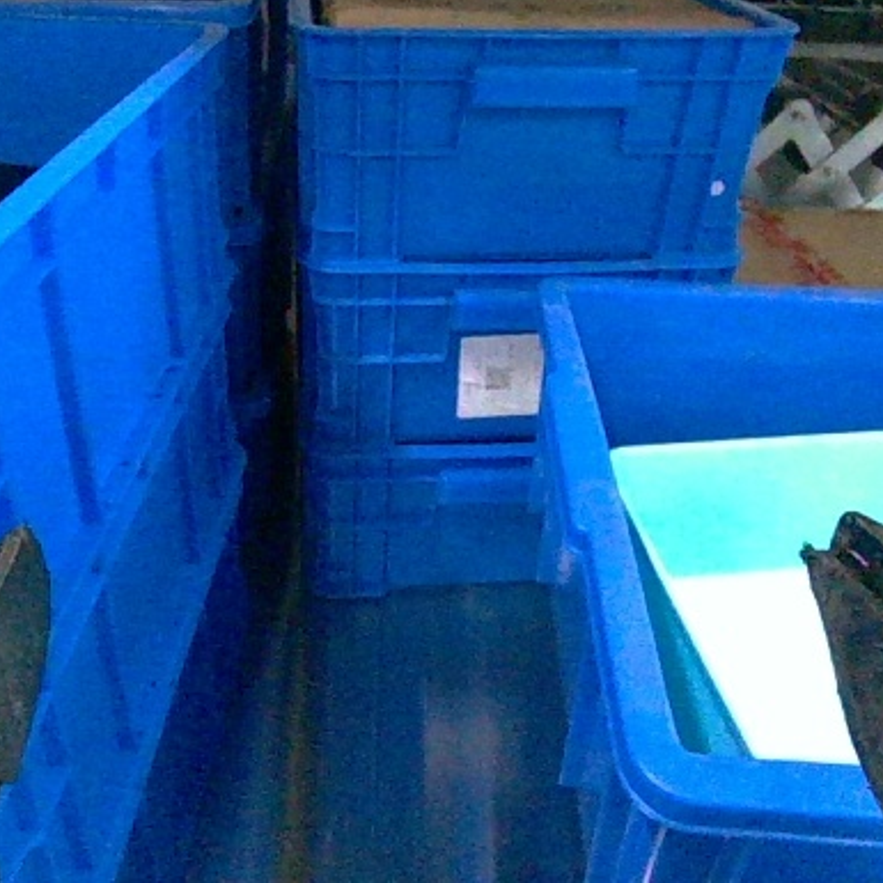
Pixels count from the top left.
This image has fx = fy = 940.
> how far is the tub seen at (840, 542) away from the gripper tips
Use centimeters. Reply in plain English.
From the end effector fingertips to the tub seen at (840, 542) it is 4.3 cm.
